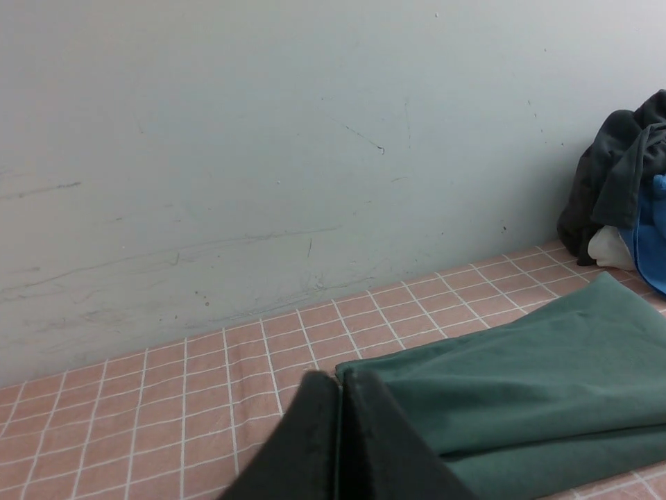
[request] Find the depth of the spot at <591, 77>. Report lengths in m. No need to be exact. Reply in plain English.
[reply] The camera sees the spot at <591, 77> at a depth of 0.80 m.
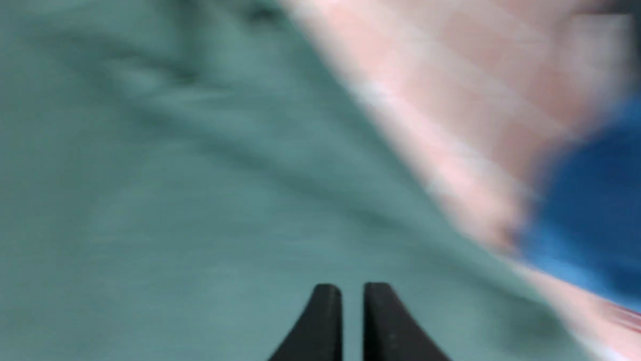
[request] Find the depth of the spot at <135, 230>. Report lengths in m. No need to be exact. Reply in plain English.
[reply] The camera sees the spot at <135, 230> at a depth of 0.21 m.
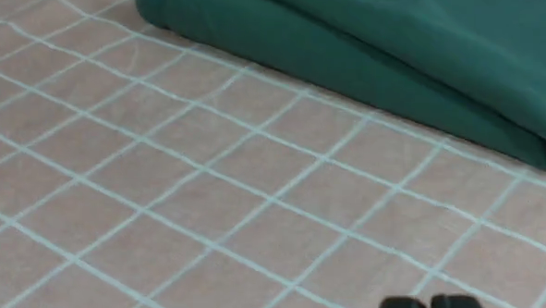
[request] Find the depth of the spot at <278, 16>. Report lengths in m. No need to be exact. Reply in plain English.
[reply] The camera sees the spot at <278, 16> at a depth of 0.53 m.
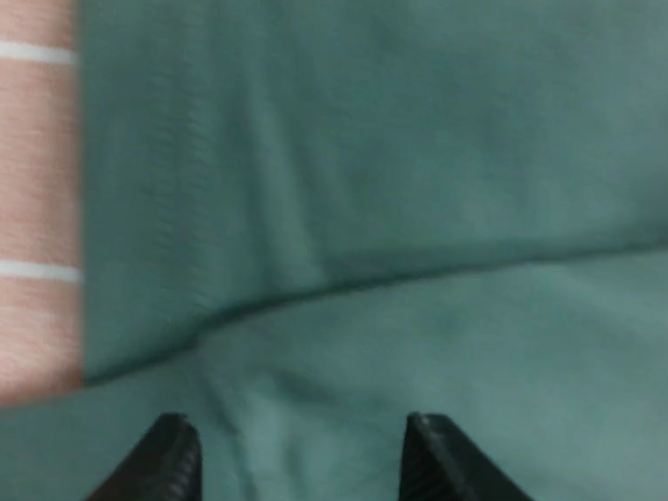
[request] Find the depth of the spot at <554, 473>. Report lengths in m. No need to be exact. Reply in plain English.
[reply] The camera sees the spot at <554, 473> at a depth of 0.16 m.
